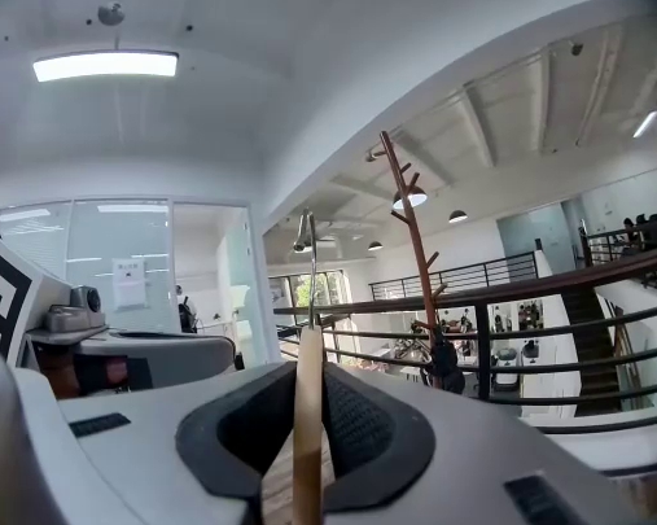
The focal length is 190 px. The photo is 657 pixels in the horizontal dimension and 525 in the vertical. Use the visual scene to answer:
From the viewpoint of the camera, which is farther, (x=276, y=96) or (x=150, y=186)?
(x=276, y=96)

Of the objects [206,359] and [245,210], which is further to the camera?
[245,210]

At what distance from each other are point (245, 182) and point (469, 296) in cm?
274.0

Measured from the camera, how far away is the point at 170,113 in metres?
1.81

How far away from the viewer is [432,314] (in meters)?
0.67

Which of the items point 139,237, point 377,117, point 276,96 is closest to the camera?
point 377,117

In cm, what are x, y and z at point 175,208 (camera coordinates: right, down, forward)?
(-182.9, -67.4, 192.4)

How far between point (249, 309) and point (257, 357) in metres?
0.67

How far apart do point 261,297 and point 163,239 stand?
1.31 metres

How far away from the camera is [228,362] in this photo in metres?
0.12

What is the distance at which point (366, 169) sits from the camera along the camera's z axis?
424.9cm

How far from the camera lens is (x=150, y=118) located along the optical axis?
1704mm

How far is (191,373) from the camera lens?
98 millimetres

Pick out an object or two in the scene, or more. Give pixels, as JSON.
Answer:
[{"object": "metal hook", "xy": [305, 240]}]

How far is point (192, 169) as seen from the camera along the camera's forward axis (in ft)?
6.60

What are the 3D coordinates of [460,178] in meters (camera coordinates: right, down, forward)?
(3.864, -2.438, 4.950)

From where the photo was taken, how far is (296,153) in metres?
1.92

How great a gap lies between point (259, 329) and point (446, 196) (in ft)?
19.84
